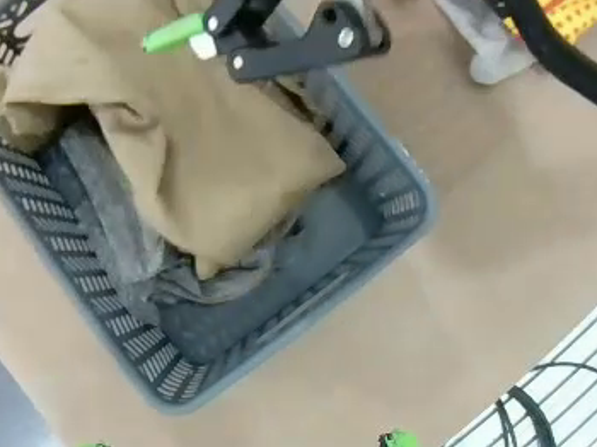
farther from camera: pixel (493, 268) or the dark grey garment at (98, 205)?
Pixel (493, 268).
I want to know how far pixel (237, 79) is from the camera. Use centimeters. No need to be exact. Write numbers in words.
Twenty-three centimetres.
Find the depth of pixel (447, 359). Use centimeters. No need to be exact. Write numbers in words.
Fifty centimetres.
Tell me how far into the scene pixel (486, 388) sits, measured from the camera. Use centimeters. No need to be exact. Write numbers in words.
Fifty centimetres.
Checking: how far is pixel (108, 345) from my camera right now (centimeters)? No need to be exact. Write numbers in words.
Thirty-seven centimetres.
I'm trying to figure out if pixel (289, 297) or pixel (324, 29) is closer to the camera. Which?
Pixel (324, 29).
